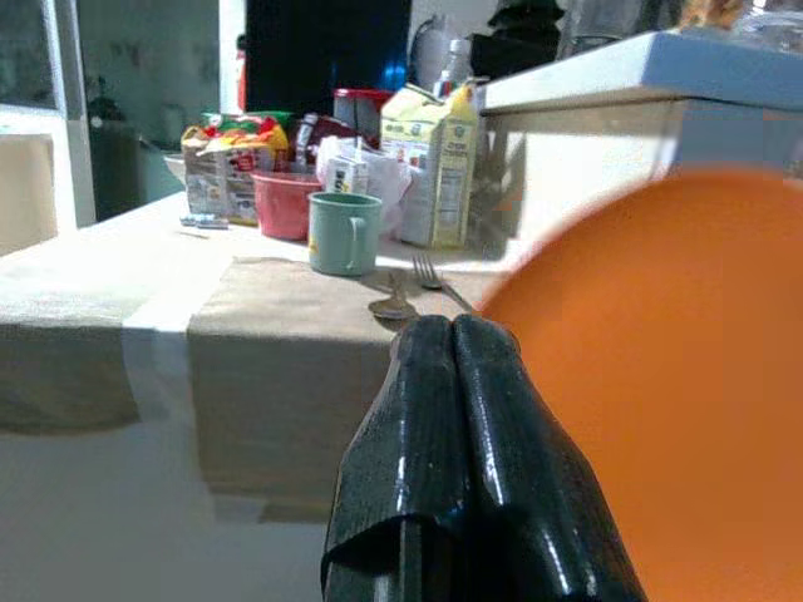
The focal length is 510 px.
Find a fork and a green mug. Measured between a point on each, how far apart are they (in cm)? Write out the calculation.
Fork: pixel (428, 276), depth: about 59.2 cm
Green mug: pixel (344, 220), depth: about 54.1 cm
Gap across the image: about 10.8 cm
Depth gap = 59.2 - 54.1 = 5.1 cm
Straight-line distance = sqrt(gap across the image^2 + depth gap^2) = sqrt(10.8^2 + 5.1^2) = 11.9 cm
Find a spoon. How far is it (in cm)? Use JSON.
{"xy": [394, 307], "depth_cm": 46.4}
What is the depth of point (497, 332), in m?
0.086
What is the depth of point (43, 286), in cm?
43.9
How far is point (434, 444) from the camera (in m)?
0.062
